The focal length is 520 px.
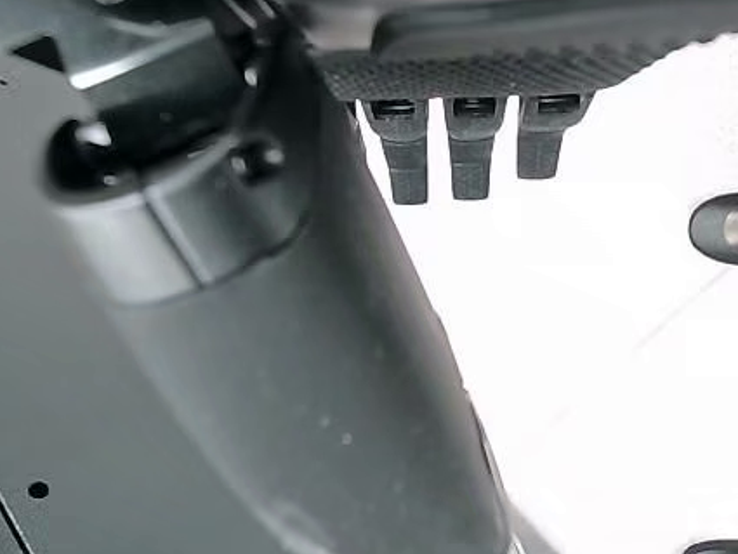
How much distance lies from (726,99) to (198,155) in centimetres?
52.4

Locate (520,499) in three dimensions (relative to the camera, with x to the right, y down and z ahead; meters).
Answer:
(0.162, 0.238, 0.560)

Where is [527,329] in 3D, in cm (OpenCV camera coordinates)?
(16.6, 5.4, 54.0)

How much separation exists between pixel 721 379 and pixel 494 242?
0.25m

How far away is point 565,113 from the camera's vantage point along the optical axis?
0.12 meters

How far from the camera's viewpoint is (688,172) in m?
0.45

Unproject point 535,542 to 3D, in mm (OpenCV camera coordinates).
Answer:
(177, 282, 556)

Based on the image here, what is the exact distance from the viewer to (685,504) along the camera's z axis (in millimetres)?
486

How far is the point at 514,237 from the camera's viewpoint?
53.5cm

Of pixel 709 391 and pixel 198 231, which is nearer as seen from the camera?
pixel 198 231

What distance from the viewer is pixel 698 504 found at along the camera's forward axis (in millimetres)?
480

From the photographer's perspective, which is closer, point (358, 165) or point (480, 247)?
point (358, 165)

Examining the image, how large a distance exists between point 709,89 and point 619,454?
0.35m

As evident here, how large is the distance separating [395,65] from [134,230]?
4.0 cm

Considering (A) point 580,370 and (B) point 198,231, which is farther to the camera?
(A) point 580,370

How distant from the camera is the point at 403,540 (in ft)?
0.24

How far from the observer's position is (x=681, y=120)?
449 millimetres

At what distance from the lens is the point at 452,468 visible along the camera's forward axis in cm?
7.5

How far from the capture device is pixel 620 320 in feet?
1.62

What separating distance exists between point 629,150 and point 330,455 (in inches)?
19.71

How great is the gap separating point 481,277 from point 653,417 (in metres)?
0.22
